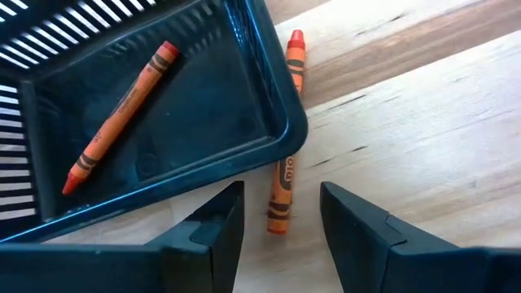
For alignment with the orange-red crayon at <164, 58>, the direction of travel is left.
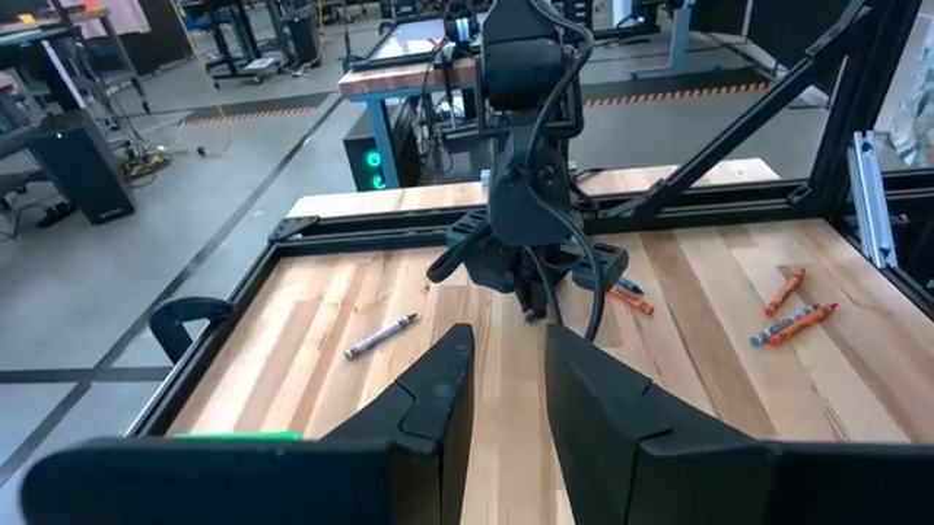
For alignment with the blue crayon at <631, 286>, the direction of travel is right.
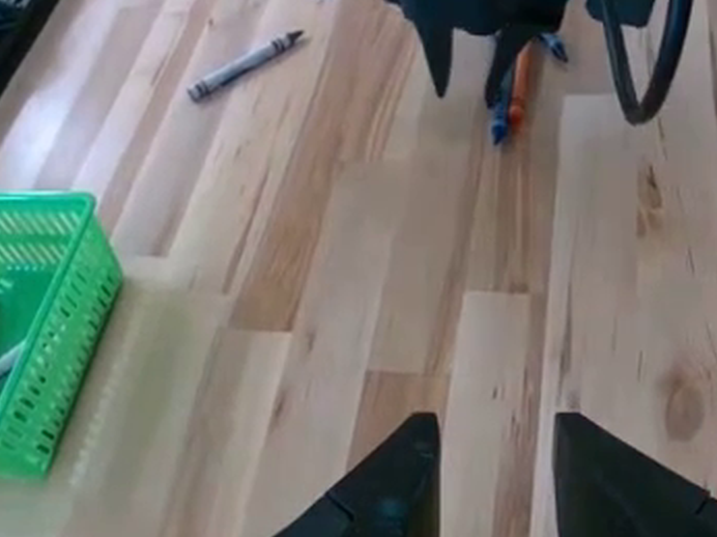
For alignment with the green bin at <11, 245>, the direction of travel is left.
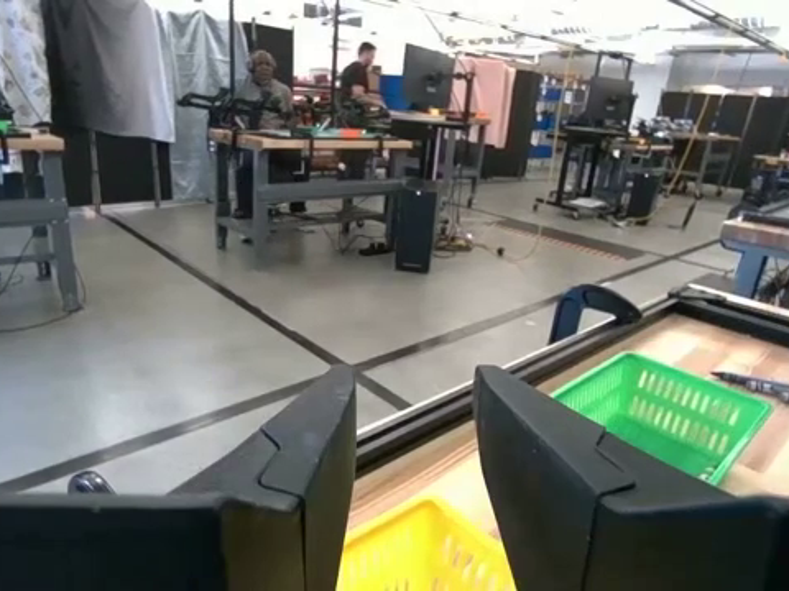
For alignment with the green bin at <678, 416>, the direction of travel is right.
